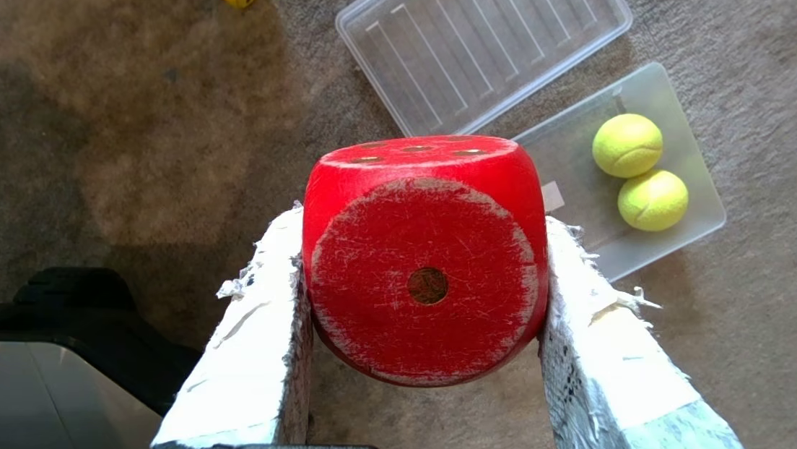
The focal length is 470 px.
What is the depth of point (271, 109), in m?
0.521
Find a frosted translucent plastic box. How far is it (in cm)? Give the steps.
Pixel: (583, 189)
Endpoints: (586, 98), (664, 255)
Size in pixels = √((664 − 586)² + (255 − 98)²) = 175 px
Physical size ≈ 18.7 cm
Distance = focal length × physical size / size in pixels = 470 × 18.7 / 175 = 50.2 cm
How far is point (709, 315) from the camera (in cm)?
56.1
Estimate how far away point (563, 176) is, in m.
0.526
